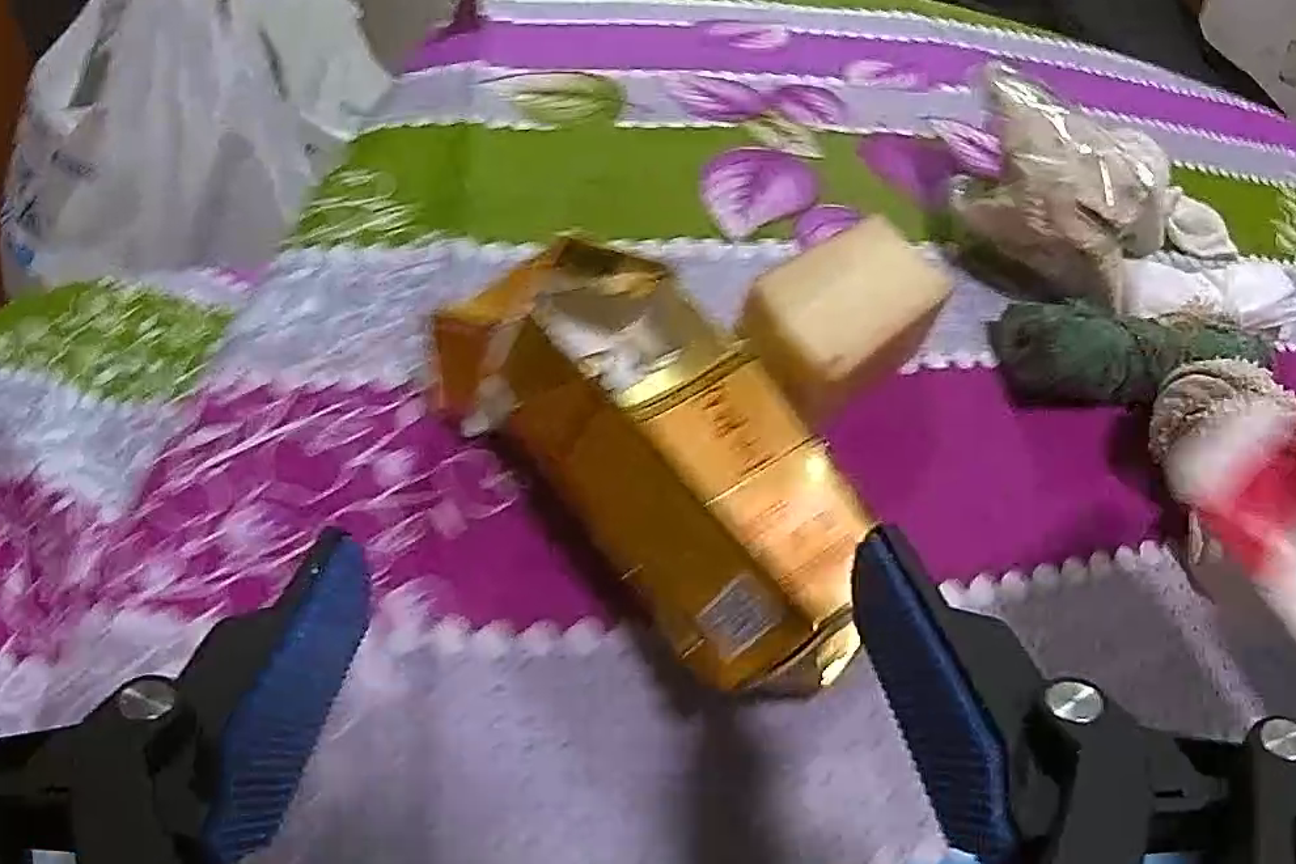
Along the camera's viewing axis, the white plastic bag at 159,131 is 430 mm out.
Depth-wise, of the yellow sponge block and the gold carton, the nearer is the gold carton.
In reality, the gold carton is 47 mm wide.
